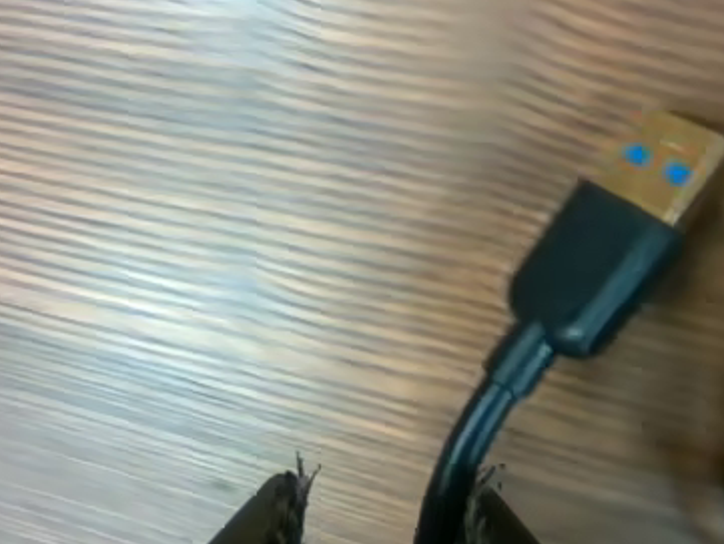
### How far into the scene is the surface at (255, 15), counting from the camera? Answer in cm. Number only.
9.8

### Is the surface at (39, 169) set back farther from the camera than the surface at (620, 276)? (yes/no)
Yes.

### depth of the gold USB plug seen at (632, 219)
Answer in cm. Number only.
8.4

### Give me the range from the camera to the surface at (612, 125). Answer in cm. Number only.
8.9

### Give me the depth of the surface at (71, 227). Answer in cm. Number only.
12.5

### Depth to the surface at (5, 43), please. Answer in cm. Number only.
11.2

